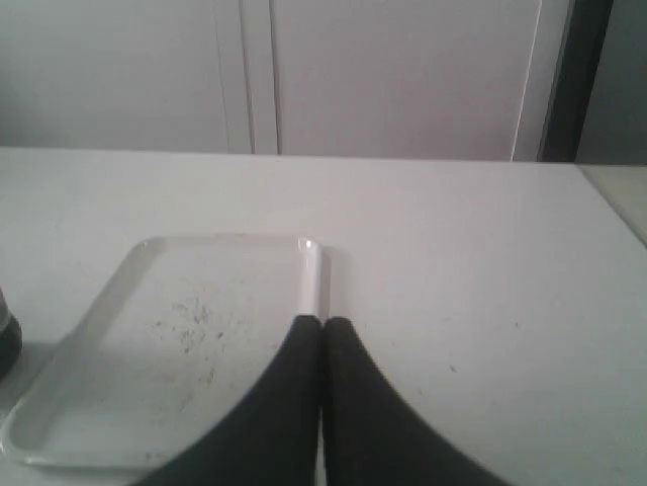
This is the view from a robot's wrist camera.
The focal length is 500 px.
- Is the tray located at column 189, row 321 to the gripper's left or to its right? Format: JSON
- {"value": "left"}
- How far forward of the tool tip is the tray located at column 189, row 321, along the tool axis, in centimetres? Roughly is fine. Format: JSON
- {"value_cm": 26}
